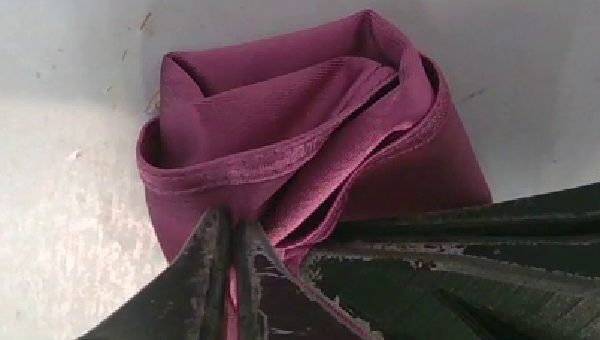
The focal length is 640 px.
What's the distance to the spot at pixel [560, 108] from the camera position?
Looking through the camera, the spot at pixel [560, 108] is about 19.8 cm away.
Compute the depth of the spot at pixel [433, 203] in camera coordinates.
Looking through the camera, the spot at pixel [433, 203] is about 17.1 cm away.
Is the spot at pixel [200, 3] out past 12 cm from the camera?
yes
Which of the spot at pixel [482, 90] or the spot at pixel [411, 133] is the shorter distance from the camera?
Of the spot at pixel [482, 90] and the spot at pixel [411, 133], the shallower in depth is the spot at pixel [411, 133].
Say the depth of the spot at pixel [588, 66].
The photo places the spot at pixel [588, 66] at a depth of 19.5 cm.
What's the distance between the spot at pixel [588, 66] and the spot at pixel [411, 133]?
From the spot at pixel [588, 66] to the spot at pixel [411, 133] it is 7.6 cm.
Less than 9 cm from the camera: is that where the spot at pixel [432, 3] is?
no
